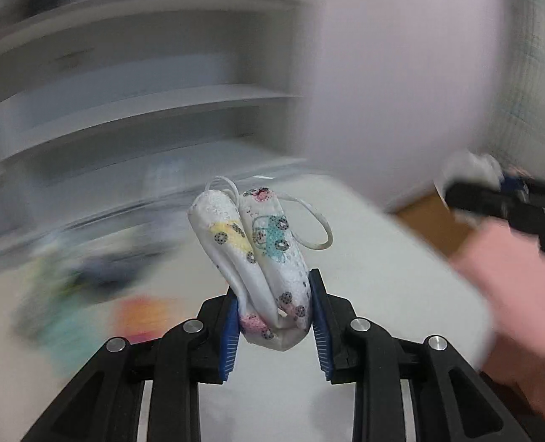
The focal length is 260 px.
Tell me: the point at (199,16) or the point at (385,51), which is nearer the camera?
Answer: point at (199,16)
Tell me: the point at (419,297) or the point at (247,72), which is nearer the camera?
Answer: point at (419,297)
Tell me: the point at (385,32) or the point at (439,238), which is nearer the camera?
Answer: point at (385,32)
How far apart, point to point, are the point at (385,51) and the point at (439,238) (inches)? Just the number.
Answer: 42.3
